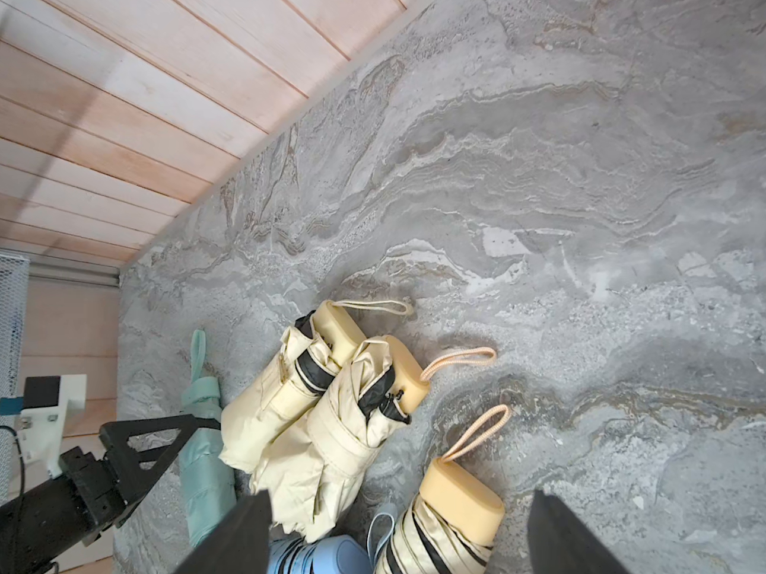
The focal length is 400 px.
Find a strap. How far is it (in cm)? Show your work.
Pixel: (458, 448)
Endpoints: (448, 460), (508, 406)
Size in the image = sqrt((508 - 448)^2 + (460 - 406)^2) = 81 px
Physical size ≈ 5.3 cm
Distance = focal length * physical size / size in the image = 400 * 5.3 / 81 = 26.2 cm
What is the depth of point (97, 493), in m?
0.33
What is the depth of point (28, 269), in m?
0.59
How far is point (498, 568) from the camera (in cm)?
25.9
